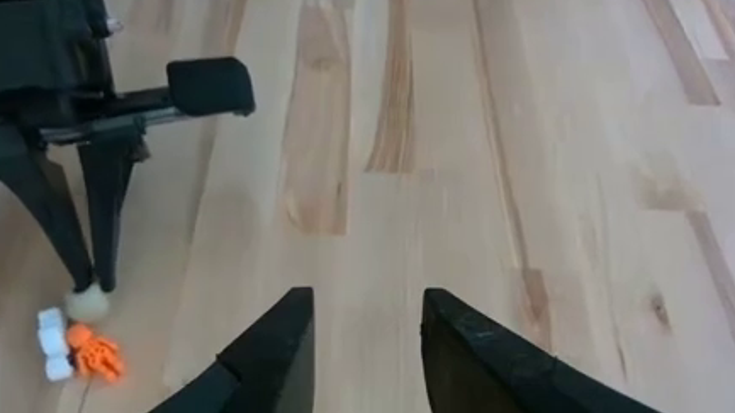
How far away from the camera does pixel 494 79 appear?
1.341 ft

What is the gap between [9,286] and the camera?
28.0cm

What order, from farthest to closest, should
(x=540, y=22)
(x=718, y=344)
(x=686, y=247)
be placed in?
(x=540, y=22), (x=686, y=247), (x=718, y=344)

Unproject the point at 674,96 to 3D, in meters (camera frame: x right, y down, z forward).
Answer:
(0.219, -0.078, 0.413)

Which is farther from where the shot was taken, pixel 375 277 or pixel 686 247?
pixel 686 247

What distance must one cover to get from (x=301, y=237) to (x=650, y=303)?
0.640 ft

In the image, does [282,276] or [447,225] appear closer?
[282,276]

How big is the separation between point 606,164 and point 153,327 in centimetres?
29.3

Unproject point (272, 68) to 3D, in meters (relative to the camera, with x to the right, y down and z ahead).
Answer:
(-0.069, -0.099, 0.398)

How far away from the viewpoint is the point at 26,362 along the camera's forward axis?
0.257 meters

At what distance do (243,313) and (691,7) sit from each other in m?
0.446

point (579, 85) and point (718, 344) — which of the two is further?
point (579, 85)

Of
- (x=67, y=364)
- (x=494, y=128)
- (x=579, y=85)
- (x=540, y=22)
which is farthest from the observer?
(x=540, y=22)

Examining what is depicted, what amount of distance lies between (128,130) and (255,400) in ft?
0.744

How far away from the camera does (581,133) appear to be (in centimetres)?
38.3

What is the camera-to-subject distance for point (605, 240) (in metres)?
0.331

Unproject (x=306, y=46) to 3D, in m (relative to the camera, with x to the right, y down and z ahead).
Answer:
(-0.046, -0.119, 0.416)

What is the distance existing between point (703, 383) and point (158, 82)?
0.373m

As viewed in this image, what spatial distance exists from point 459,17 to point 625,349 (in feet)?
0.921

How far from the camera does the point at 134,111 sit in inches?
10.30

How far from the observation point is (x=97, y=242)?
0.853 feet

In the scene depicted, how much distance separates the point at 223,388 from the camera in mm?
65

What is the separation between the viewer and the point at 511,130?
37.9 cm
